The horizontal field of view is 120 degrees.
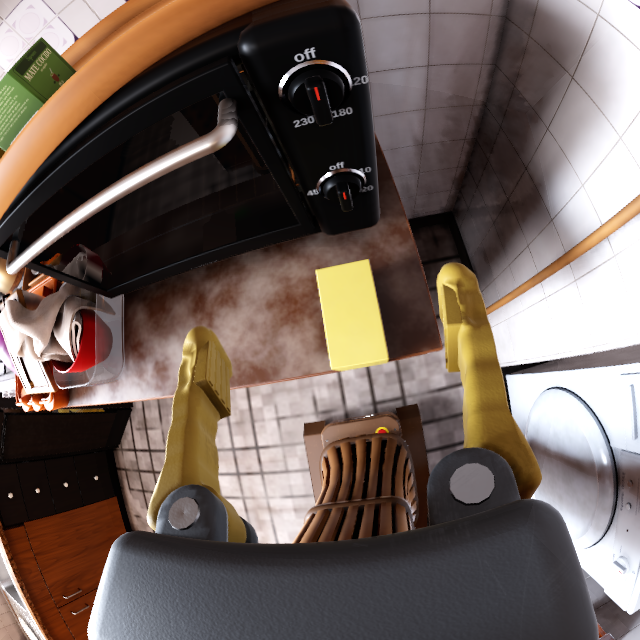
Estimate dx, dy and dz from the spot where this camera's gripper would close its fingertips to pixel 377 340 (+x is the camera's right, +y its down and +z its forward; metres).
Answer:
(0.055, 0.020, 0.168)

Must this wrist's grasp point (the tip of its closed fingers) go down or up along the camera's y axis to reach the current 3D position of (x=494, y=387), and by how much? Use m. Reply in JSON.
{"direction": "down", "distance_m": 0.017}

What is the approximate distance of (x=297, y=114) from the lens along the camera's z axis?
184 millimetres

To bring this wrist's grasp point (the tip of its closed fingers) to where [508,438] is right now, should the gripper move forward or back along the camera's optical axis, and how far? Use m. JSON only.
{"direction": "back", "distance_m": 0.081}

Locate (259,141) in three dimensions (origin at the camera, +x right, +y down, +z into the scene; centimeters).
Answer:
(-4.6, -13.6, 20.2)

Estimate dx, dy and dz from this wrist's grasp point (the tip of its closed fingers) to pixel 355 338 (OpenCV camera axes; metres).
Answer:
(0.034, 0.018, 0.173)

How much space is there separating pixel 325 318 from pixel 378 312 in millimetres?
56

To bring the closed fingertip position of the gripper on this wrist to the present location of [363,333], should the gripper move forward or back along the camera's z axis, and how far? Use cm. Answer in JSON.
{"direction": "forward", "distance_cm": 17.2}

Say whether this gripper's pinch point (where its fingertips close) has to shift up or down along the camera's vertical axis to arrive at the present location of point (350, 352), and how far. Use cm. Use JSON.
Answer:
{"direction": "down", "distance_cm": 3.3}

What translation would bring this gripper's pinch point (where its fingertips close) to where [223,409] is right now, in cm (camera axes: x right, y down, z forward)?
(-4.1, 3.5, -2.3)

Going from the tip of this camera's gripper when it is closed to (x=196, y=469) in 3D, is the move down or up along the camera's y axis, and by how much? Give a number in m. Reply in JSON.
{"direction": "down", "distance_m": 0.042}

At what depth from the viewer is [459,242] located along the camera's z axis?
1.223 meters

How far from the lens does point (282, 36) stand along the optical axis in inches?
4.75

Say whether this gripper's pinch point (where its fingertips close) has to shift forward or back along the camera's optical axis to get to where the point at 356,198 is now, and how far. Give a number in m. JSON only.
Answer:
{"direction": "forward", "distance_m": 0.168}

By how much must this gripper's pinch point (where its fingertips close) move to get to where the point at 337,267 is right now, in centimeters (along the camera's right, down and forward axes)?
(1.6, -5.7, 19.2)

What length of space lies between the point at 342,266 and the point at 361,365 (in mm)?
109

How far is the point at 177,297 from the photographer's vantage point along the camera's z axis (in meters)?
0.448

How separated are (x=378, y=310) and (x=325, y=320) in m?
0.056

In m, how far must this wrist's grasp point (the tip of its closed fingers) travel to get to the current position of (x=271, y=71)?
0.158

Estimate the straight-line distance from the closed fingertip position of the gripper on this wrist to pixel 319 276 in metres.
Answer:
0.200
